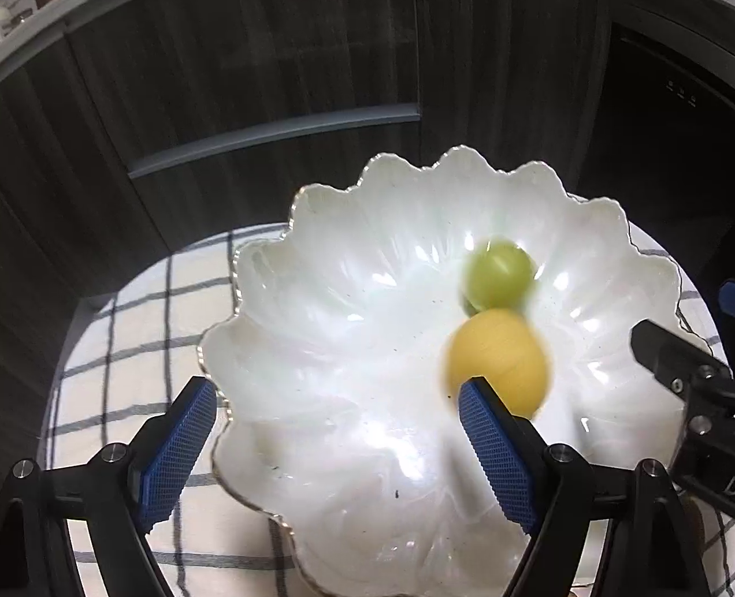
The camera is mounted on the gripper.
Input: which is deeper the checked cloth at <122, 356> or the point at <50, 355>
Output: The point at <50, 355>.
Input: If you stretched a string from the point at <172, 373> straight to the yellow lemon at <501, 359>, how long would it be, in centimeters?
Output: 21.8 centimeters.
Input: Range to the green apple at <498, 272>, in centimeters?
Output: 20.6 centimeters.
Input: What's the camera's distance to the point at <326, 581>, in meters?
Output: 0.098 meters.
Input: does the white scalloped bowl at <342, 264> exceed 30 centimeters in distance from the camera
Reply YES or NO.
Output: NO.
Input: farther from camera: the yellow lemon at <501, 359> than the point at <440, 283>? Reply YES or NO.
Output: NO.
